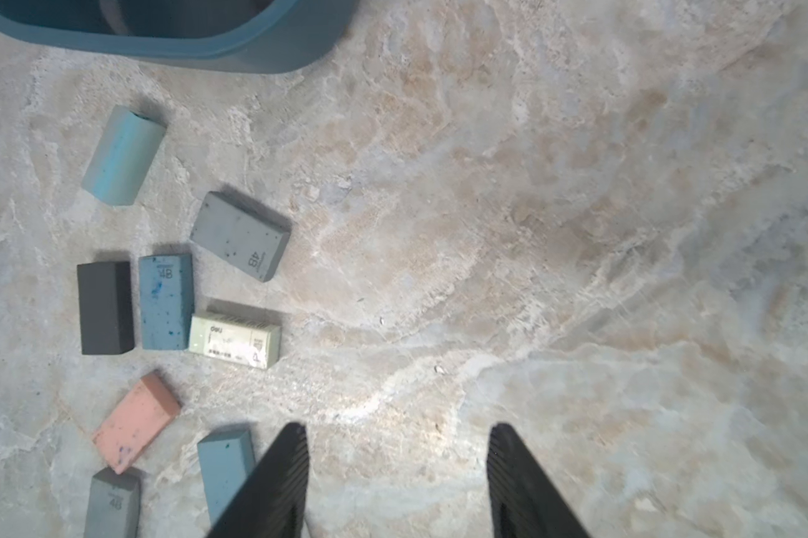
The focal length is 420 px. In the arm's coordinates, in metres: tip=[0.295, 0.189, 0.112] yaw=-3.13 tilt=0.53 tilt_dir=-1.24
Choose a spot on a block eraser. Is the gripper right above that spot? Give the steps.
Block eraser: at (130, 139)
Where the gripper would land: (443, 335)
Offset right in the picture ~ -0.154 m
Offset up in the picture ~ 0.087 m
Picture right, in the arm's axes = (cos(yaw), sin(yaw)) = (cos(-3.13), sin(-3.13)) = (-1.000, -0.012)
Picture up, in the arm's axes = (-sin(yaw), cos(yaw)) = (0.012, -1.000)
Move = offset right * picture right + offset up * picture up = -0.154 * (-1.000, -0.012) + 0.087 * (0.012, -1.000) = (0.155, -0.085) m
New position = tip + move = (0.295, 0.189) + (0.155, -0.085) = (0.450, 0.104) m
Length of the move = sqrt(0.155**2 + (-0.085)**2) = 0.177 m
Lined up (within 0.02 m)? 0.177 >= 0.02, so no
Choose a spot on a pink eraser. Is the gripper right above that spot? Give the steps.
Pink eraser: at (147, 409)
Where the gripper would land: (443, 335)
Offset right in the picture ~ -0.147 m
Offset up in the picture ~ -0.040 m
Picture right, in the arm's axes = (cos(yaw), sin(yaw)) = (cos(-3.13), sin(-3.13)) = (-1.000, -0.012)
Picture up, in the arm's axes = (-sin(yaw), cos(yaw)) = (0.012, -1.000)
Move = offset right * picture right + offset up * picture up = -0.147 * (-1.000, -0.012) + (-0.040) * (0.012, -1.000) = (0.147, 0.042) m
New position = tip + move = (0.295, 0.189) + (0.147, 0.042) = (0.442, 0.231) m
Length of the move = sqrt(0.147**2 + 0.042**2) = 0.153 m
Lined up (within 0.02 m)? 0.153 >= 0.02, so no
